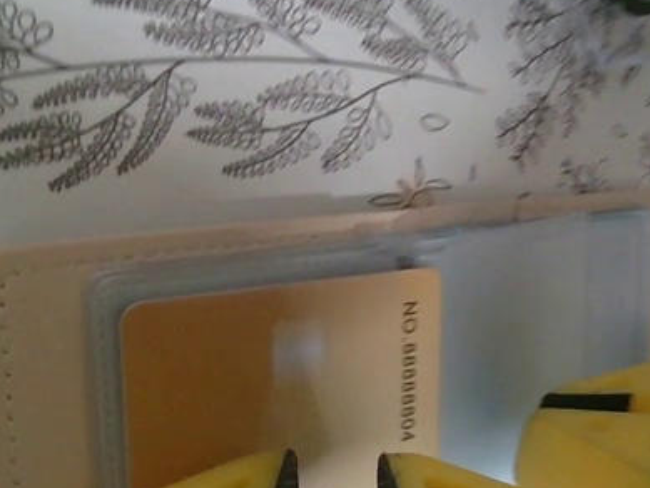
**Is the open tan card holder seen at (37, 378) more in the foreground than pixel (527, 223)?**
Yes

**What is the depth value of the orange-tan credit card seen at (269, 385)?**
About 99 mm

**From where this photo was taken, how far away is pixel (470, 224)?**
About 132 mm

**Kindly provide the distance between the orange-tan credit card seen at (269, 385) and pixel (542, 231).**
About 76 mm

